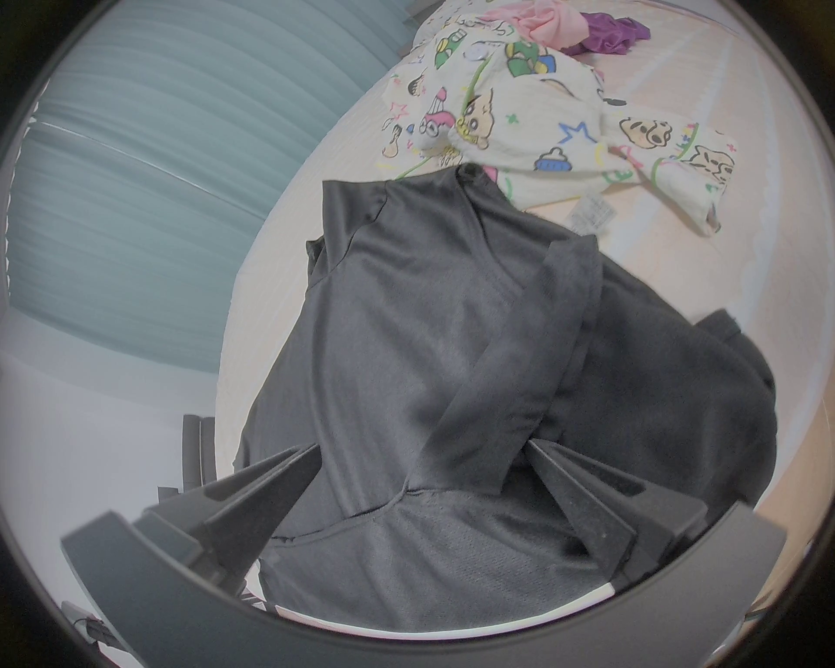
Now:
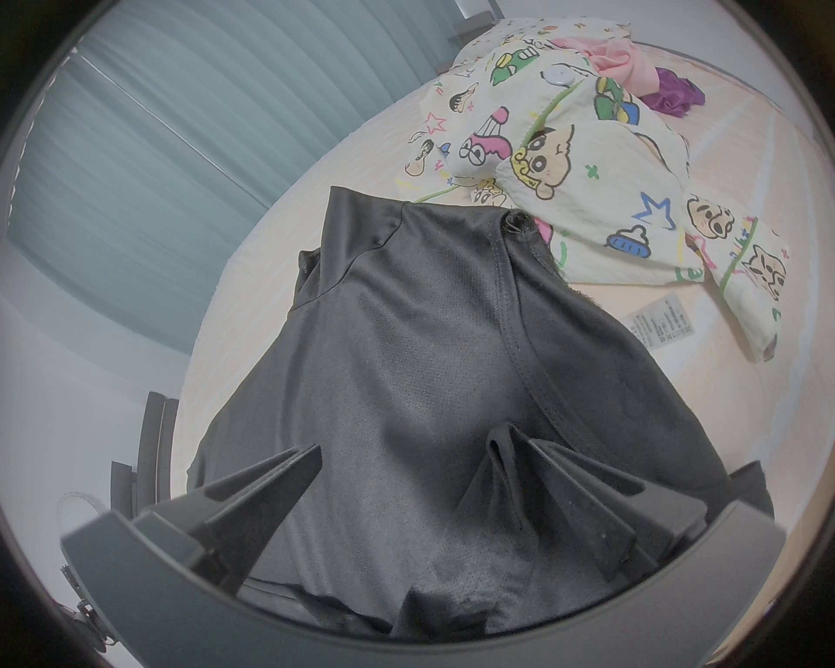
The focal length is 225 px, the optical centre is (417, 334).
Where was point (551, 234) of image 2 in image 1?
[496, 174]
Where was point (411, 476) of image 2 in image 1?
[421, 381]
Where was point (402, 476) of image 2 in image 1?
[414, 384]
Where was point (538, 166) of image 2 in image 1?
[473, 126]
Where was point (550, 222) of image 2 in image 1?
[493, 165]
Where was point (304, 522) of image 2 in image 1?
[342, 457]
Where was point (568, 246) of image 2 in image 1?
[512, 179]
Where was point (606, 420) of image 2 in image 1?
[564, 299]
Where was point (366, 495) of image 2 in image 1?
[389, 410]
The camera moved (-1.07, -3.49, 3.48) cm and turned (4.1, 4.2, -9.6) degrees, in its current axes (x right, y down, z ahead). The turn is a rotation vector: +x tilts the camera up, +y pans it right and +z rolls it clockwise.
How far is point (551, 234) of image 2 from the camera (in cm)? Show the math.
Same point in image 1: (496, 174)
Lens distortion: too large to triangulate
Depth ≈ 10.1 cm
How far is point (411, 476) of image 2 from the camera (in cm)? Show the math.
Same point in image 1: (421, 381)
Lens distortion: too large to triangulate
Depth ≈ 10.7 cm
